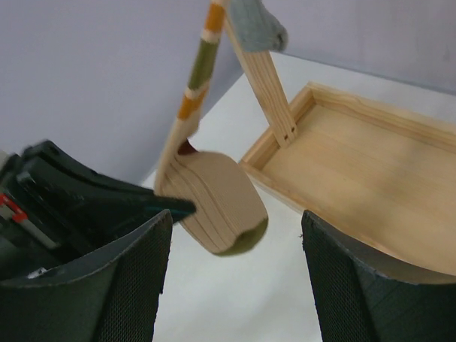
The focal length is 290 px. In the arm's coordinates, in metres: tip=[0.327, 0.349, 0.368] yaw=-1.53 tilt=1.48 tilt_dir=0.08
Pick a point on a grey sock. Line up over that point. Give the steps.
Grey sock: pixel (259, 31)
Spot straight below the gripper: (328, 320)
Gap right in the picture: about 0.010 m, ignoring height (the point only appears left of the landing spot because of the viewpoint)
Gap up in the picture: about 0.240 m
Picture right, in the arm's axes = (cos(yaw), sin(yaw)) = (cos(-1.53), sin(-1.53)) = (0.041, -0.999)
Picture up, in the arm's axes = (-sin(yaw), cos(yaw)) = (0.999, 0.041)
Move = gap right * picture right + gap up * picture up = 0.010 * (0.041, -0.999) + 0.240 * (0.999, 0.041) = (0.240, 0.000) m
Target = tip + move = (0.327, 0.349) + (0.240, 0.000) = (0.567, 0.349) m
Length of the move = sqrt(0.240^2 + 0.000^2) = 0.240 m
Lined up before the move (within 0.02 m)? 0.240 >= 0.02, so no
